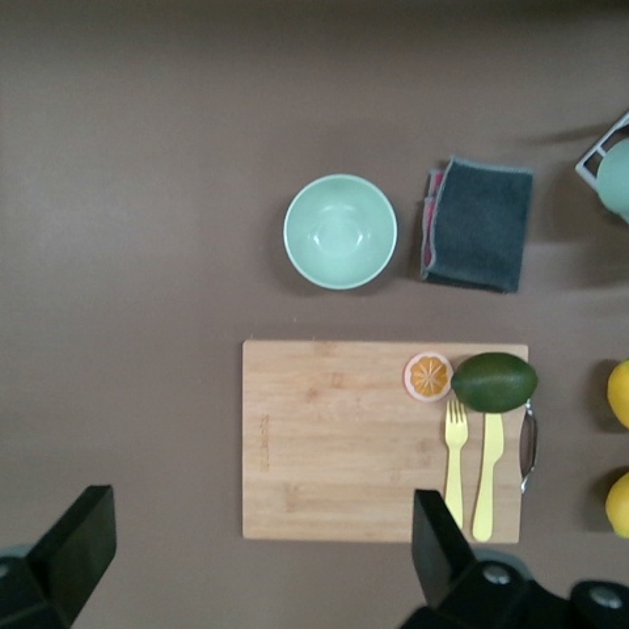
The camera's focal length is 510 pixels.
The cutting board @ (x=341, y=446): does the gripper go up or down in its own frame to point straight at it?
Down.
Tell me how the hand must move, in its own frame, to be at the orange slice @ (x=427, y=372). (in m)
Right 0.158 metres, down 0.052 metres, forward 0.411 metres.
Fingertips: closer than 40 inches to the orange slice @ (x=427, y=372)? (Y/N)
Y.
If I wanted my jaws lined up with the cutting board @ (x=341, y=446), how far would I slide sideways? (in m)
Right 0.061 metres.
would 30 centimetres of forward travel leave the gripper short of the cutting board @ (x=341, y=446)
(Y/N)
Y.
